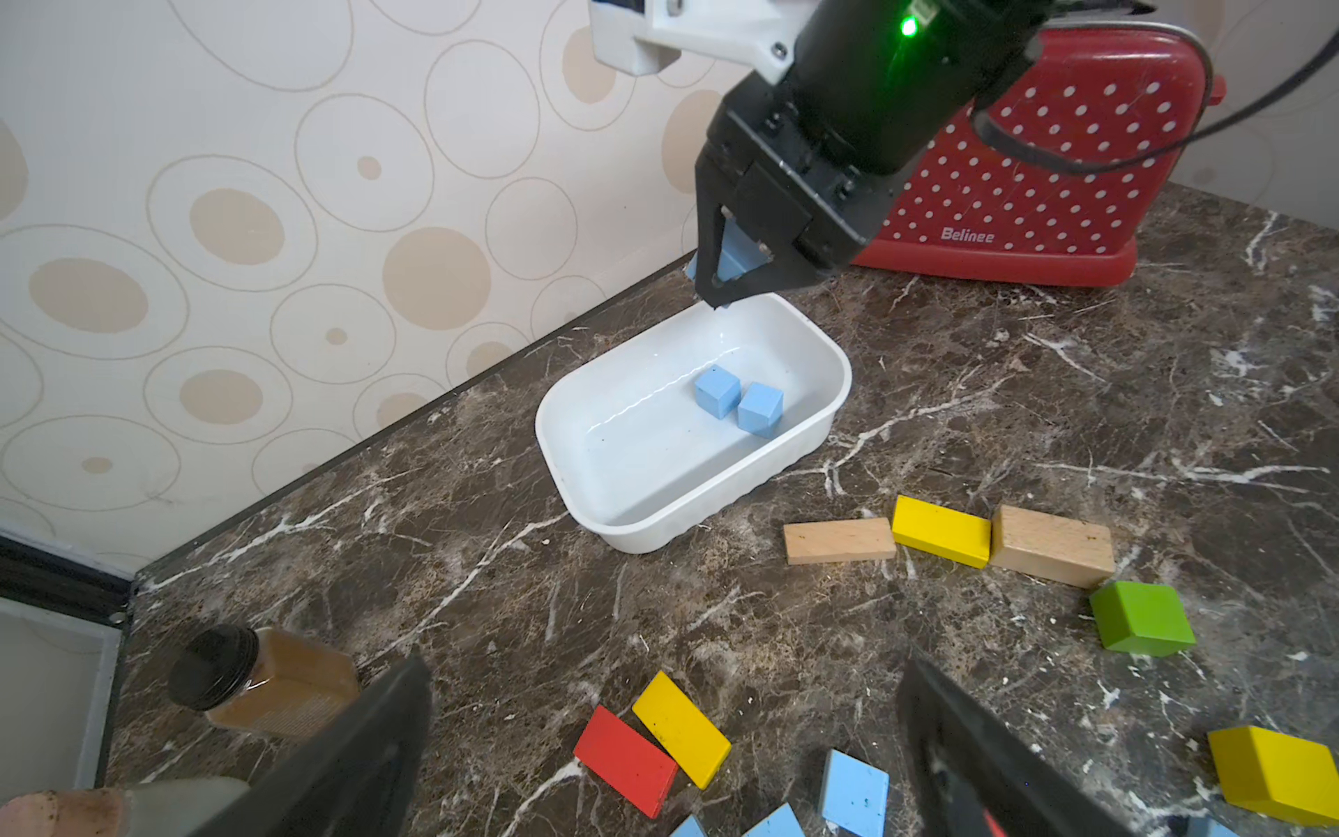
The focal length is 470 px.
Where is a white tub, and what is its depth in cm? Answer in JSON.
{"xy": [648, 463], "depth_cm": 42.2}
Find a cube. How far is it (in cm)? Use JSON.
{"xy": [1141, 614], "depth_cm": 26.6}
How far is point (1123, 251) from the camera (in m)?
0.41
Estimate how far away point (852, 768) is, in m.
0.25
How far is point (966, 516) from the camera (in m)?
0.33
